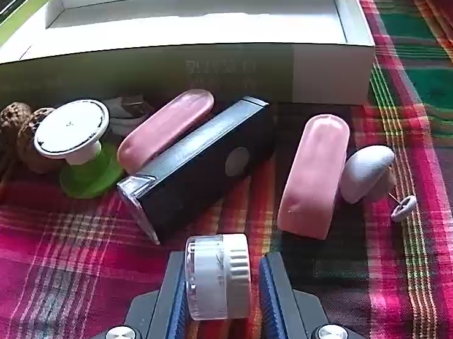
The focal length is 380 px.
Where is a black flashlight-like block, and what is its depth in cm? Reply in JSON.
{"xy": [206, 166], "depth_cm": 13.8}
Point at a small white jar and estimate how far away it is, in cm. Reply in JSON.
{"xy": [218, 279], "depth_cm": 10.4}
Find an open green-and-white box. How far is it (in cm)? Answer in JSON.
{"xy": [163, 65], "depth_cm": 17.5}
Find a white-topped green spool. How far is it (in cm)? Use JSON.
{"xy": [80, 150], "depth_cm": 14.0}
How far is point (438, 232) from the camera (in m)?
0.130
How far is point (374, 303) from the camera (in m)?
0.116
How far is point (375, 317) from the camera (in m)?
0.113
